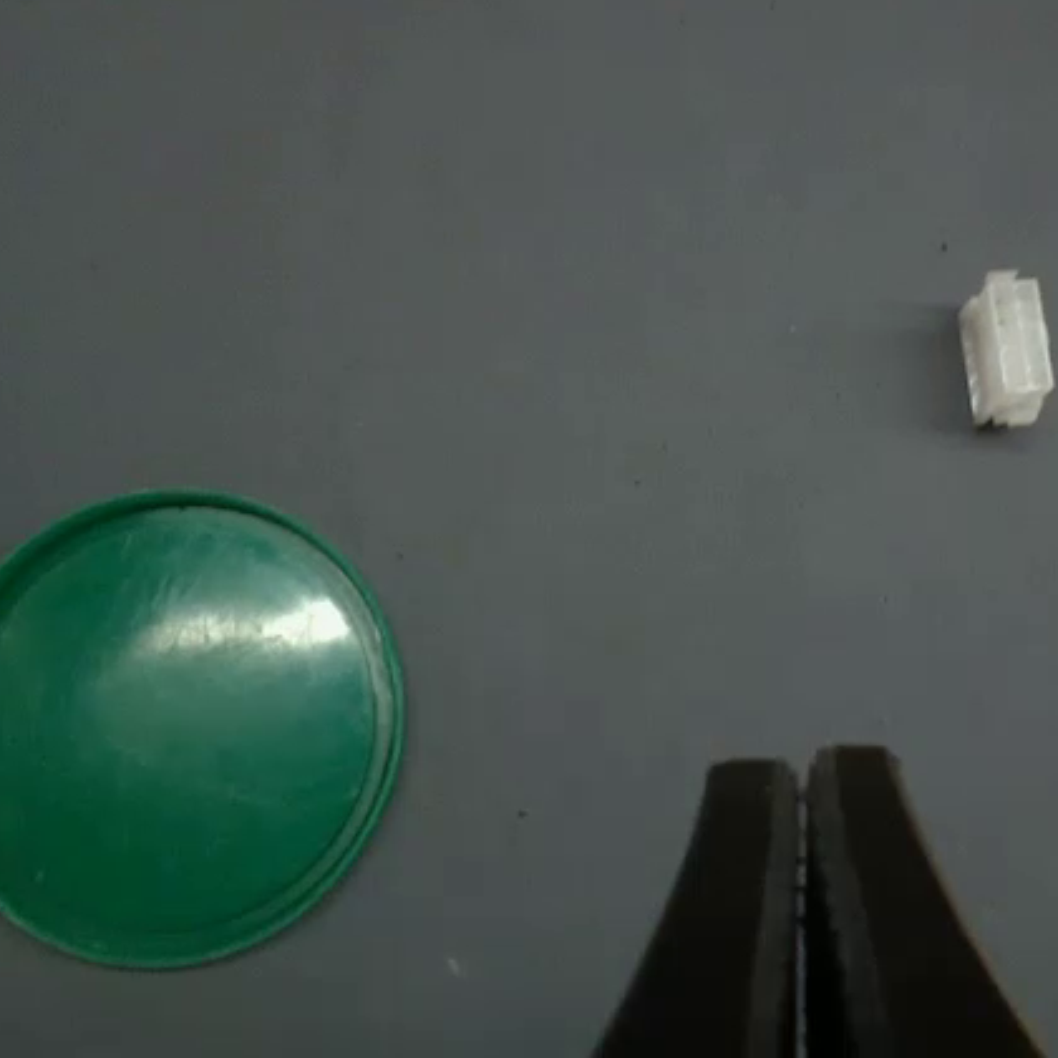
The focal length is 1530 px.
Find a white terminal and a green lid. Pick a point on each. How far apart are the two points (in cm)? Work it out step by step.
White terminal: pixel (1003, 328), depth: about 29.5 cm
Green lid: pixel (162, 729), depth: about 29.2 cm
Difference in the image plane: about 17.7 cm
Depth difference = 29.5 - 29.2 = 0.3 cm
Distance = sqrt(difference in the image plane^2 + depth difference^2) = sqrt(17.7^2 + 0.3^2) = 17.7 cm
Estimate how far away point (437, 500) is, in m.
0.306
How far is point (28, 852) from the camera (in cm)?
28.6
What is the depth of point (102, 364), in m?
0.309
